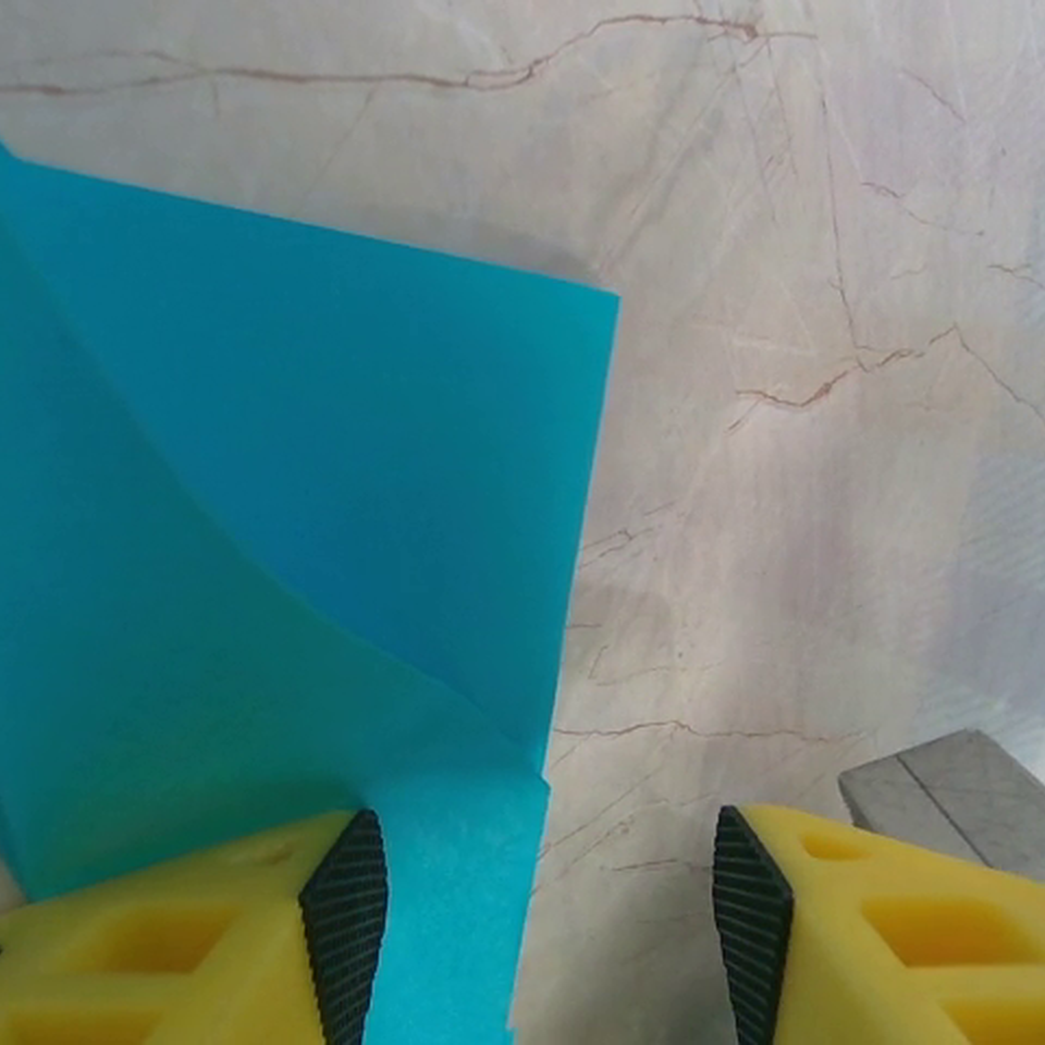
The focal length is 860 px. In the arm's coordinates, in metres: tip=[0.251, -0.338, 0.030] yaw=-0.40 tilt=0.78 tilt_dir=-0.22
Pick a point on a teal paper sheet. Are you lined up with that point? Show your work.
Teal paper sheet: at (223, 484)
Spot straight below the gripper: (473, 800)
Gap right in the picture ≈ -0.025 m
Gap up in the picture ≈ 0.044 m
Picture right, in the arm's axes = (cos(yaw), sin(yaw)) = (cos(-0.40), sin(-0.40)) = (0.921, -0.389)
Picture up, in the arm's axes = (-sin(yaw), cos(yaw)) = (0.389, 0.921)
Move = gap right * picture right + gap up * picture up = -0.025 * (0.921, -0.389) + 0.044 * (0.389, 0.921) = (-0.006, 0.050) m
Goal = tip + move = (0.251, -0.338) + (-0.006, 0.050) = (0.245, -0.288) m
Distance to move = sqrt((-0.006)^2 + 0.050^2) = 0.050 m
Lined up (within 0.02 m)? 0.050 >= 0.02, so no
